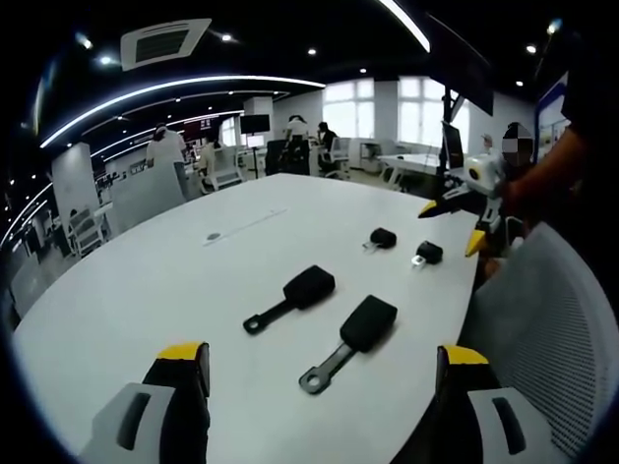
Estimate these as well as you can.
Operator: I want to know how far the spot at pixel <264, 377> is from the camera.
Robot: The camera is 19.7 centimeters from the spot at pixel <264, 377>.
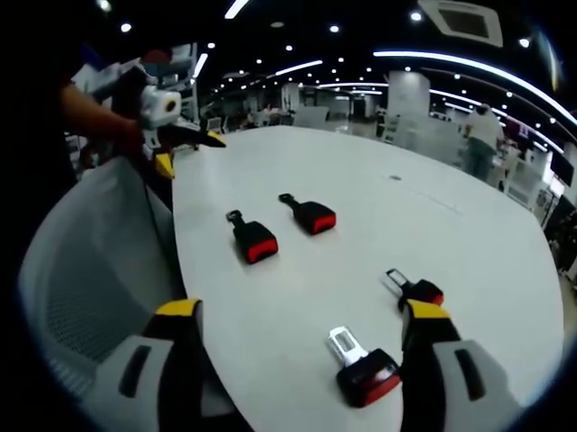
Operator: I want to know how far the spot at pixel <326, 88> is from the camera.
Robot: The camera is 497.1 centimeters from the spot at pixel <326, 88>.
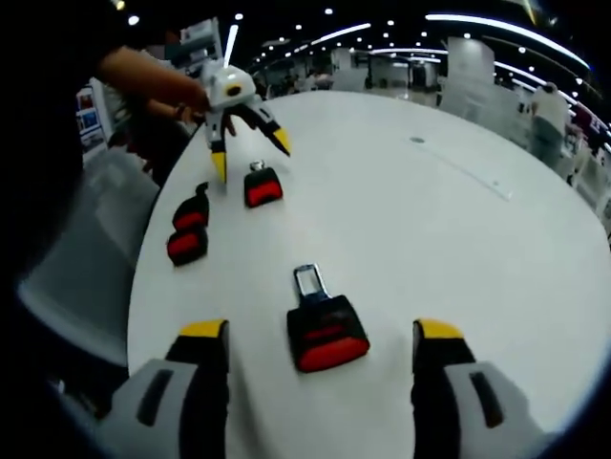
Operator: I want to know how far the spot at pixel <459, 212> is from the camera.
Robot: The camera is 20.8 centimeters from the spot at pixel <459, 212>.
